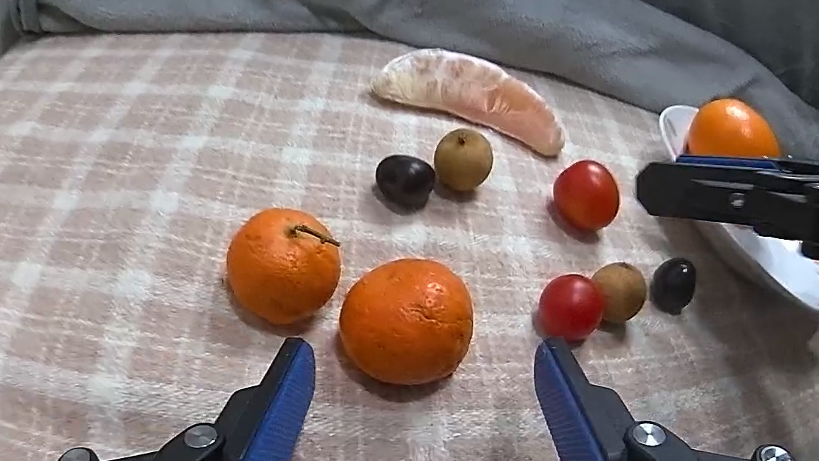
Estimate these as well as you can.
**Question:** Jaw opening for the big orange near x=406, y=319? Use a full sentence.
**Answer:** The span of the big orange near x=406, y=319 from edge to edge is 38 millimeters.

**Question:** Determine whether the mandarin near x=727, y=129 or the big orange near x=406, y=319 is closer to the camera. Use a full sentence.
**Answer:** Weighing the mandarin near x=727, y=129 against the big orange near x=406, y=319 for camera distance, the nearer is the big orange.

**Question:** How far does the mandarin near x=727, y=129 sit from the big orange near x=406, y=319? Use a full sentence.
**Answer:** The 3D distance between the big orange near x=406, y=319 and the mandarin near x=727, y=129 comes to 242 millimeters.

